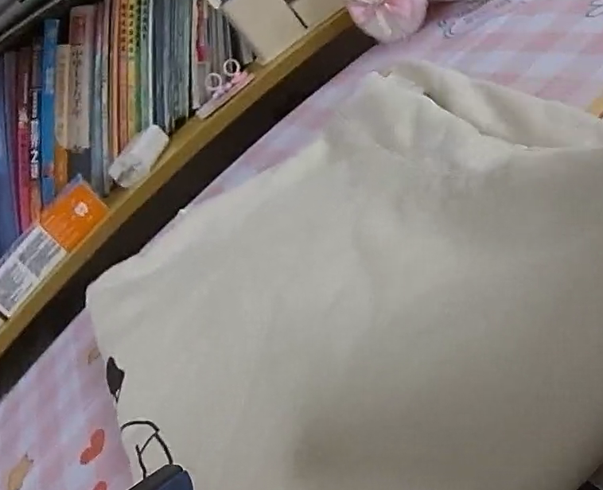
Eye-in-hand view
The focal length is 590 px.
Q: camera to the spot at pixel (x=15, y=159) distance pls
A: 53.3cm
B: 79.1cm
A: A: 53.3cm
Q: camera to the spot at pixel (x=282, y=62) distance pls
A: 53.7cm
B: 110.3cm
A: A: 53.7cm
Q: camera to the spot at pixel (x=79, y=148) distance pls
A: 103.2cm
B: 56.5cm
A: B: 56.5cm
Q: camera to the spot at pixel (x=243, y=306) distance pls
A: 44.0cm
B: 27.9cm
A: B: 27.9cm
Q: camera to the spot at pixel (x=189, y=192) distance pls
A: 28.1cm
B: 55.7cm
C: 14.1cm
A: B: 55.7cm
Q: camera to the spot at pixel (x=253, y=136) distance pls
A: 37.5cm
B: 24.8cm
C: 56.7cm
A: C: 56.7cm
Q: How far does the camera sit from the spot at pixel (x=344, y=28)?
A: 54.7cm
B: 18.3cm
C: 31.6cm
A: A: 54.7cm
